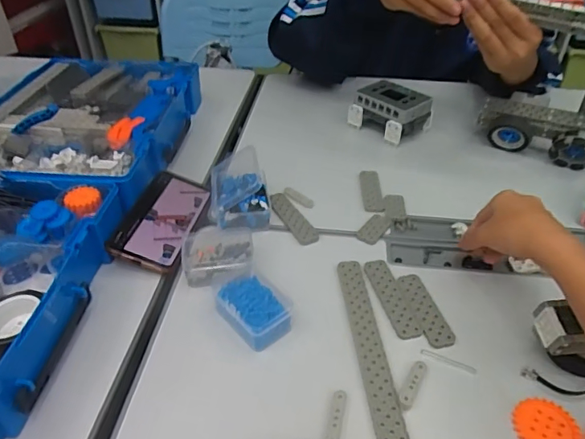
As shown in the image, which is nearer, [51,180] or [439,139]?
[51,180]

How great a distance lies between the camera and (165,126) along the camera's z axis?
0.664m

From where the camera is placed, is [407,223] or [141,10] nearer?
[407,223]

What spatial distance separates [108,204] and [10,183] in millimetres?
118

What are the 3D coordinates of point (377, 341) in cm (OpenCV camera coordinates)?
(7.9, 11.3, 44.0)

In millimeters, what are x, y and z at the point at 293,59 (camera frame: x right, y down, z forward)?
(2, -278, 824)

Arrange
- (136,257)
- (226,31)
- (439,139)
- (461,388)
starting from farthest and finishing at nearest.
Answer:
1. (226,31)
2. (439,139)
3. (136,257)
4. (461,388)

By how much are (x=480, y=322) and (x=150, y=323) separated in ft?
1.046

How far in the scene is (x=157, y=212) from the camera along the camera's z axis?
0.554m

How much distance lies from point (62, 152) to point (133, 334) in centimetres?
27.8

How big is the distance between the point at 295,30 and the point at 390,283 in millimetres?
503

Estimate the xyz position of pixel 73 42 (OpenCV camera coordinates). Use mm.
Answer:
(-1030, -833, 2226)

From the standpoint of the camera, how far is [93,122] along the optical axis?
0.637 meters

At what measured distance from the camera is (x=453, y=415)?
389mm

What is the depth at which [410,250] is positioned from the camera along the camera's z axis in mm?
545

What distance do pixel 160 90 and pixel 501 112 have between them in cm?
51.2

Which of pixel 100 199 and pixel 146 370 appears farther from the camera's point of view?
pixel 100 199

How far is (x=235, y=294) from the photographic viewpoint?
0.455m

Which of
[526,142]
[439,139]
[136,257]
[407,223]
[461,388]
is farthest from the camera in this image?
[439,139]

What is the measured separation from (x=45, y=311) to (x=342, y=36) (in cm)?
56.2

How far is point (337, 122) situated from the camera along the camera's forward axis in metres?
0.793

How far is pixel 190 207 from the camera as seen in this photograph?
584 mm

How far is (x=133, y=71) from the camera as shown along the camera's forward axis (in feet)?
2.681
